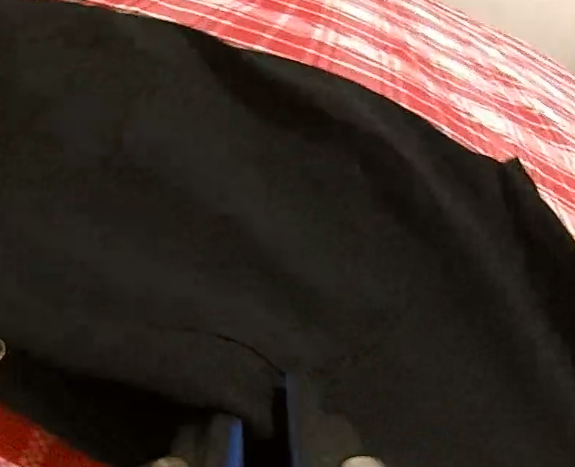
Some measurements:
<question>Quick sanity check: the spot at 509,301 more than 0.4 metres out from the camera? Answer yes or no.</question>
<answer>no</answer>
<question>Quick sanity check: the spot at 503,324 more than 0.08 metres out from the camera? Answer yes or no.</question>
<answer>yes</answer>
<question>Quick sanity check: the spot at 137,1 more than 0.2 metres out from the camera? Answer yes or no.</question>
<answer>yes</answer>
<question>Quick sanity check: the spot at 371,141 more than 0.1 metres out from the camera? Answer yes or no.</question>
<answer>yes</answer>
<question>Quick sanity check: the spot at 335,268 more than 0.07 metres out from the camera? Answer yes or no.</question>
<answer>yes</answer>
